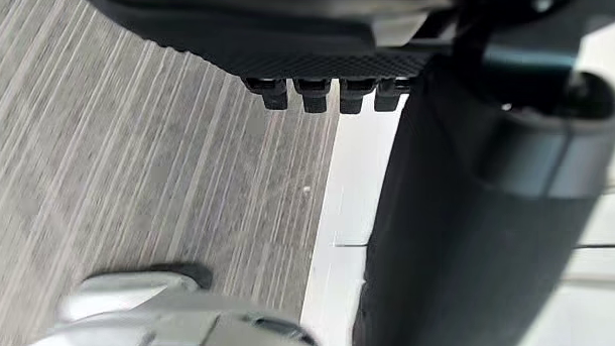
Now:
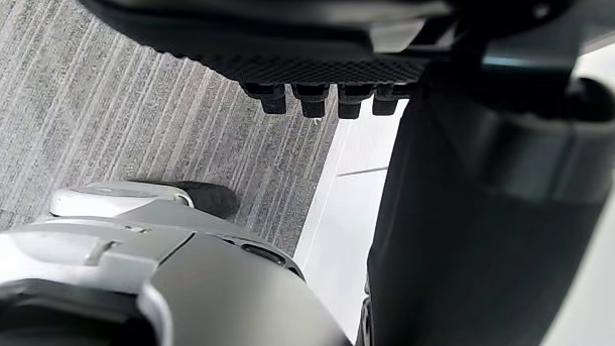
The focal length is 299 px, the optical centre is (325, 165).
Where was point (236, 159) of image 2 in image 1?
[234, 240]
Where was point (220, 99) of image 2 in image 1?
[215, 182]
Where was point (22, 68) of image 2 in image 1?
[6, 176]
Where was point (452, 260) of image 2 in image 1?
on the gripper
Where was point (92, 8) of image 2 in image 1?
on the gripper
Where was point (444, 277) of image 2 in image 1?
on the gripper
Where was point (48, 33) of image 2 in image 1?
[34, 138]
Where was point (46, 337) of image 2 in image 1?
out of view
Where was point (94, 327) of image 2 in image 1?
out of view
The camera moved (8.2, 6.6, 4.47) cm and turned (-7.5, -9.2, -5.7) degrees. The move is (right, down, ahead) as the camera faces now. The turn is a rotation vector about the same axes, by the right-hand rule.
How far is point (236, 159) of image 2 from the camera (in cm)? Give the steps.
In image 1: (234, 240)
Lens distortion: small
Without the rotation = (234, 240) rotated by (7.5, 9.2, 5.7) degrees = (281, 191)
Disparity in x = 281 - 236 = 45 px
Pixels from centre = 281 - 325 = -44 px
Depth = (focal length * move right - pixels from centre * move ahead) / disparity = (299 * 8.2 - (-44) * 4.47) / 45 = (2451.8 - (-196.68)) / 45 = 2648.48 / 45 = 58.9 cm
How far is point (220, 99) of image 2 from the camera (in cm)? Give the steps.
In image 1: (215, 182)
Lens distortion: small
Without the rotation = (215, 182) rotated by (7.5, 9.2, 5.7) degrees = (267, 135)
Disparity in x = 267 - 220 = 47 px
Pixels from centre = 267 - 325 = -58 px
Depth = (focal length * move right - pixels from centre * move ahead) / disparity = (299 * 8.2 - (-58) * 4.47) / 47 = (2451.8 - (-259.26)) / 47 = 2711.06 / 47 = 57.7 cm
